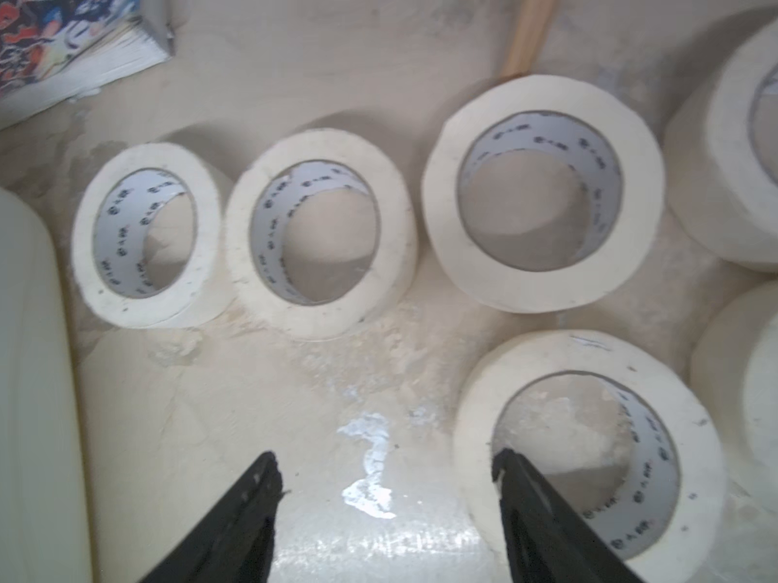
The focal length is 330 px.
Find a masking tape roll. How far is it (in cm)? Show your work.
Location: (154, 173)
Opposite edges: (148, 143), (154, 327)
Size in pixels = √((154 − 148)² + (327 − 143)²) = 184 px
True size ≈ 11.4 cm
Distance from the camera = focal length × true size ÷ size in pixels = 330 × 11.4 ÷ 184 = 20.4 cm
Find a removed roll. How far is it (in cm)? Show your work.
Location: (320, 161)
Opposite edges: (290, 136), (349, 332)
Size in pixels = √((349 − 290)² + (332 − 136)²) = 205 px
True size ≈ 11.6 cm
Distance from the camera = focal length × true size ÷ size in pixels = 330 × 11.6 ÷ 205 = 18.7 cm
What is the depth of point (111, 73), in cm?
26.8
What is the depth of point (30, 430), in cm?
20.7
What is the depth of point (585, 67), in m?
0.204
